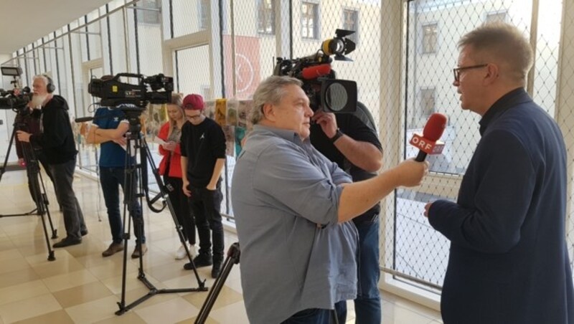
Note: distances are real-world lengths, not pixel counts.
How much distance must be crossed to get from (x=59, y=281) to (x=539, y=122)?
136 inches

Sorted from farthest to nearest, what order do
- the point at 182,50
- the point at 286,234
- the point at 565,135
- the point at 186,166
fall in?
the point at 182,50
the point at 186,166
the point at 565,135
the point at 286,234

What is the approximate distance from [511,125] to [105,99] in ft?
7.67

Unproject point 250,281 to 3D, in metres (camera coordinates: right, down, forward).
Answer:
(-0.11, 0.37, 1.28)

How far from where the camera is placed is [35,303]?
294 cm

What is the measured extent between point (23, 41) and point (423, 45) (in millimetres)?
9437

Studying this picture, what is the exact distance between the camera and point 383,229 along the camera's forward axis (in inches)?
118

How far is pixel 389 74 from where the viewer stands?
9.32 feet

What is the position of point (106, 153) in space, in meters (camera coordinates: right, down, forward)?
(-1.58, -0.08, 3.65)

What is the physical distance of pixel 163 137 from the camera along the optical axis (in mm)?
3891

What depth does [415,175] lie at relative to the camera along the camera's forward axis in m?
1.13

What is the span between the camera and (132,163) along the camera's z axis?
2.82 meters

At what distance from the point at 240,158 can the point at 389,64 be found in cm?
188

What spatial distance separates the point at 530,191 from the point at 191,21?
4.79 meters

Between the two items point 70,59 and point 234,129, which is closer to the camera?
point 234,129

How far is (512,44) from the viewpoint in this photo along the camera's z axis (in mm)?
1148

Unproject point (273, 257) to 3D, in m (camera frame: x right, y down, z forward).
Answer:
(-0.04, 0.28, 1.23)

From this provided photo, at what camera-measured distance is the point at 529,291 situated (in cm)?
113

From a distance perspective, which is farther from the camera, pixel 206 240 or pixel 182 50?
pixel 182 50

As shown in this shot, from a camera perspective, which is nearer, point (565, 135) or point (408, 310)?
point (565, 135)

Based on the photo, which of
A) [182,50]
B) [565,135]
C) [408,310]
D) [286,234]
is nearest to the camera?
[286,234]

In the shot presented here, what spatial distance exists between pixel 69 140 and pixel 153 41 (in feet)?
7.68

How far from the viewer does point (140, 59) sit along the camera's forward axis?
20.3 feet
